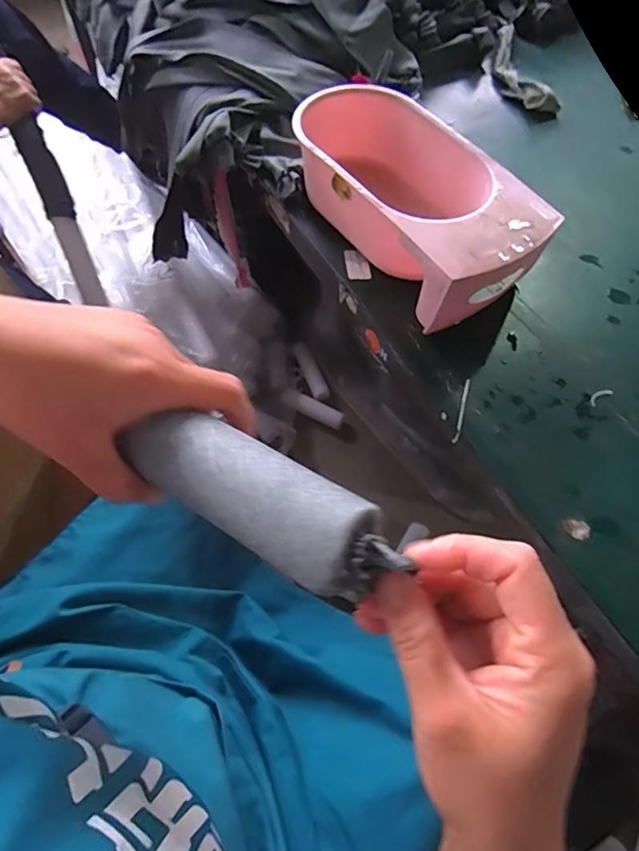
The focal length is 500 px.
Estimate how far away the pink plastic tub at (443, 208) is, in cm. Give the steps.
Opposite edges: (325, 89), (504, 293)
Physical size ≈ 28.9 cm
Size in the image = sqrt((504 - 325)^2 + (293 - 89)^2) = 271 px
Depth = focal length * physical size / size in the image = 500 * 28.9 / 271 = 53.3 cm
